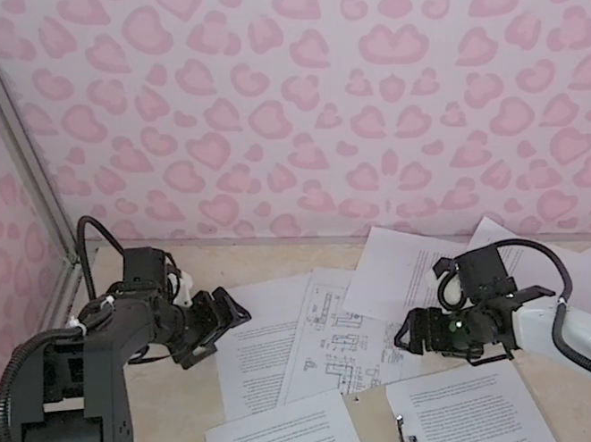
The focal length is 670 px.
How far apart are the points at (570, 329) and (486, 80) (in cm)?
49.6
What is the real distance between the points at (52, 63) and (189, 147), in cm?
23.5
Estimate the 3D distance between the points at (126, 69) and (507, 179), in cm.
64.6
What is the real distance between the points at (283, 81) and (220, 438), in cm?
54.8
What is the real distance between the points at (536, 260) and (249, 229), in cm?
53.5
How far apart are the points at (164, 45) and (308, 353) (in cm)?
51.1
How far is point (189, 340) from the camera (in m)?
0.944
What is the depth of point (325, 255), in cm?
121.8
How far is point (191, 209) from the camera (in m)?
1.213
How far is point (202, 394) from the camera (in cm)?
103.1
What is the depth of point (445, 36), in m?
0.976
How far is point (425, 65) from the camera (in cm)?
100.7
